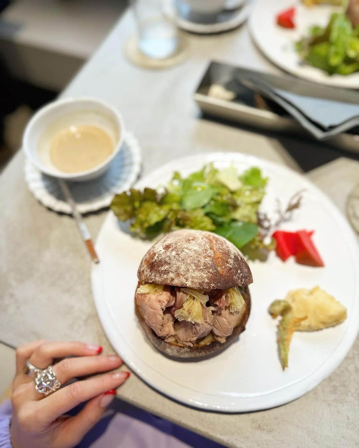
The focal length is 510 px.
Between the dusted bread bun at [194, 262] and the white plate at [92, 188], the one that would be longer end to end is the white plate.
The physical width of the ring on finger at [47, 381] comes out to 2.2cm.
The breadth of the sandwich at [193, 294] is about 10.1cm.
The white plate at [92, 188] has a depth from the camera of 54.5cm.
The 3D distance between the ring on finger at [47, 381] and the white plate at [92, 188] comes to 20.9cm.
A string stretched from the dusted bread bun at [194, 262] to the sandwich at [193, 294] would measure 2.4cm.
